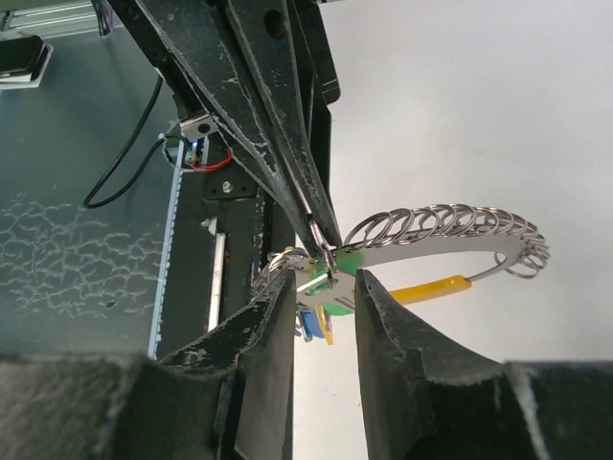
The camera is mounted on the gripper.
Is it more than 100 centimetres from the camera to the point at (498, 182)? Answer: no
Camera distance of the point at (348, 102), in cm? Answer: Somewhere near 56.4 centimetres.
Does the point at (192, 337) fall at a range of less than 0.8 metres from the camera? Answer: yes
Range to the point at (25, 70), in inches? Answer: I'd estimate 27.1 inches.
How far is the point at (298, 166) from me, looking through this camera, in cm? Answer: The depth is 14.8 centimetres.
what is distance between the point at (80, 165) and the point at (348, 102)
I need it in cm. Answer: They're about 39.3 centimetres apart.
